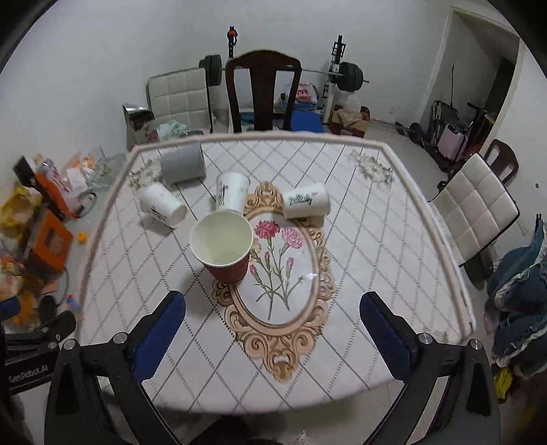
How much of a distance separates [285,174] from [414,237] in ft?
1.198

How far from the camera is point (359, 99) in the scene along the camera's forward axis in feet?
5.603

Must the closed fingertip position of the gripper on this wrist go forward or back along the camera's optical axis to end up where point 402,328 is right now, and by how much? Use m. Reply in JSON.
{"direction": "back", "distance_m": 0.054}

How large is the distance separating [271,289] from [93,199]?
58.3 cm

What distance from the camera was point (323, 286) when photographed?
364 mm

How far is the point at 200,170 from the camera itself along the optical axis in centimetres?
46.4

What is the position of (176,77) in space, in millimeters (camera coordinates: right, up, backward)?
(-594, 965, -951)

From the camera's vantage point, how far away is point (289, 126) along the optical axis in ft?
4.063

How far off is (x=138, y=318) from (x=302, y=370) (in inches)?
11.69

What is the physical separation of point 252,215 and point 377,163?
1.464 feet

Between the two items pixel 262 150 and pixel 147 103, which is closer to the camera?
pixel 262 150

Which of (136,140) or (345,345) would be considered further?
(136,140)

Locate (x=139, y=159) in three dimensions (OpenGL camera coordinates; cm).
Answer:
(-42.6, 23.4, -55.2)

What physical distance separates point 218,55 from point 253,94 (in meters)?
0.952

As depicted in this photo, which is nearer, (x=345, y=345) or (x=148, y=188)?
(x=345, y=345)

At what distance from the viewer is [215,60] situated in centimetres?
135.8

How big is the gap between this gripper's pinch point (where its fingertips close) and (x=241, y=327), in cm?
22.7

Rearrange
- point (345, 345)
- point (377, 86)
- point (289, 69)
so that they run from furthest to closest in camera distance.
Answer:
point (377, 86) > point (289, 69) > point (345, 345)

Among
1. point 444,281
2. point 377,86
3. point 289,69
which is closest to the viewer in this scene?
point 444,281

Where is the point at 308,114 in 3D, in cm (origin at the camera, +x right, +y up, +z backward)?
(34.1, 110.5, -174.0)

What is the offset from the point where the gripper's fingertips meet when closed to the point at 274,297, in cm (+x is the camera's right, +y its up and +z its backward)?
(0.3, -7.4, -22.0)

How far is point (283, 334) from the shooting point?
31.4 cm

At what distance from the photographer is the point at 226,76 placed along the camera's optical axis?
0.894 meters

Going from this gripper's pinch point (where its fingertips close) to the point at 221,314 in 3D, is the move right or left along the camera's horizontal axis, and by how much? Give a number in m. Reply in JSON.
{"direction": "left", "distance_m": 0.085}

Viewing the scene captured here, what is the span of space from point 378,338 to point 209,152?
0.608 m

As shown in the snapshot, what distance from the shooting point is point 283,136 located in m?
0.625

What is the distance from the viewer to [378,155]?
62.1cm
